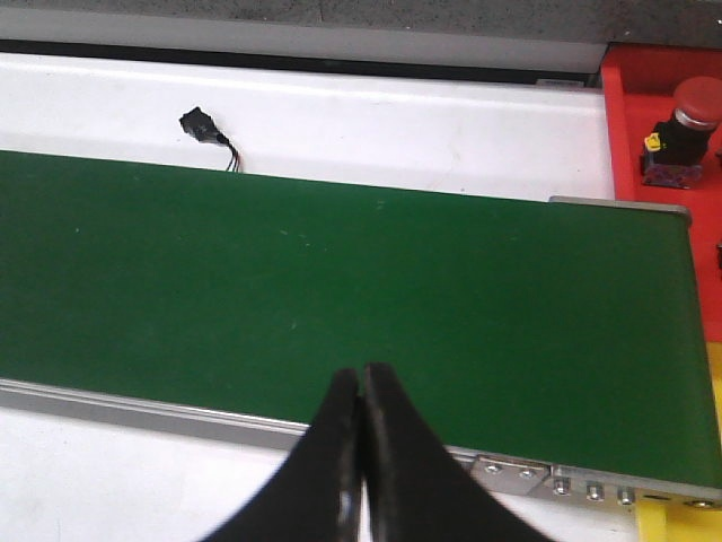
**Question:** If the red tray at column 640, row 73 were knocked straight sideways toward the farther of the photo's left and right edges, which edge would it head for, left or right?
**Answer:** left

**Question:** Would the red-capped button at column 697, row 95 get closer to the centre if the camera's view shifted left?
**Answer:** no

